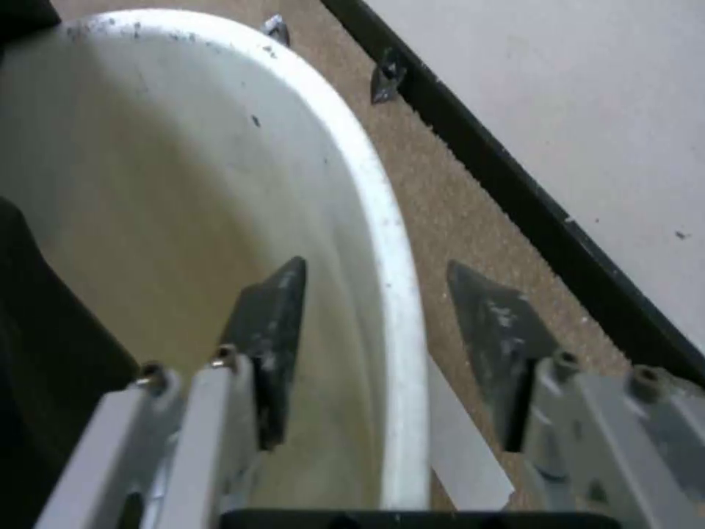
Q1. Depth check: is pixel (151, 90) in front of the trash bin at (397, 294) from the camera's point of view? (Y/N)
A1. N

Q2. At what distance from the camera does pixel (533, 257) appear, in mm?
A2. 401 millimetres

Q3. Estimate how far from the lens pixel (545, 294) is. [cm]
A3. 38.2 centimetres

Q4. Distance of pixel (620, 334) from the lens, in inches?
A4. 13.8 inches

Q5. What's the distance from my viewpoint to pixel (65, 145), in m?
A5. 0.189 metres

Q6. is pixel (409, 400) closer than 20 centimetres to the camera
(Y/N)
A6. Y

